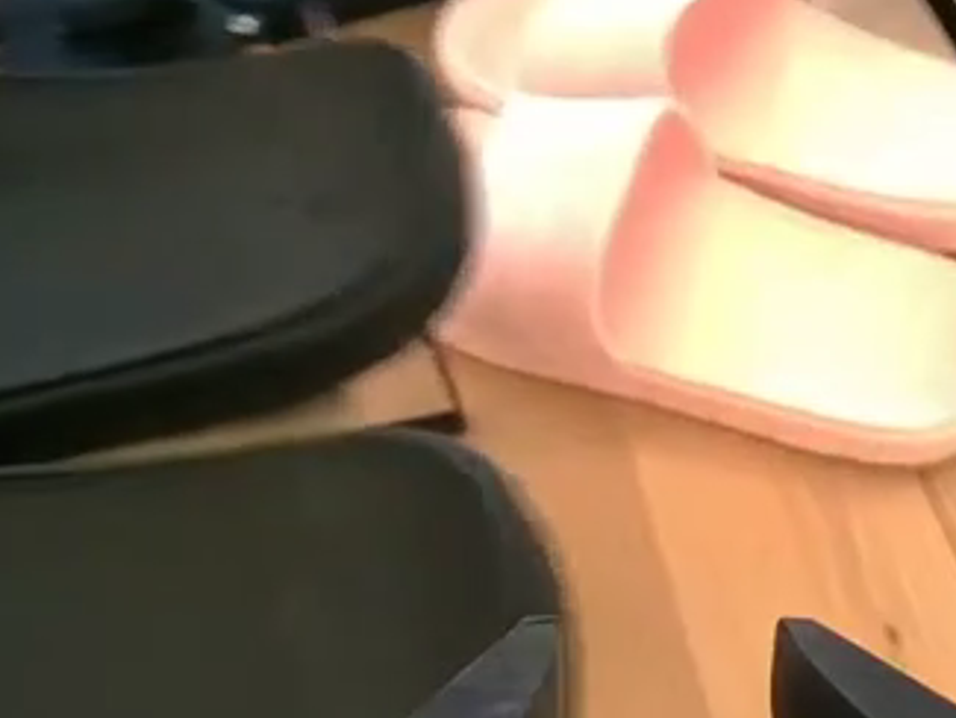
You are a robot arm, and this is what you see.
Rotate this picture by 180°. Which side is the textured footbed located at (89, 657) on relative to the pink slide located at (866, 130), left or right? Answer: right
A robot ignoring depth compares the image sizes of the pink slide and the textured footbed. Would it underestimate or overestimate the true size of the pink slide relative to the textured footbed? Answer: underestimate
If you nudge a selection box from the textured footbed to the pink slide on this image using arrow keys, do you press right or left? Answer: right
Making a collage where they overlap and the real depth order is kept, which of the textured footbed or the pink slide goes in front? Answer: the textured footbed
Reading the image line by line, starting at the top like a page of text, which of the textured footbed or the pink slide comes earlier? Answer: the pink slide
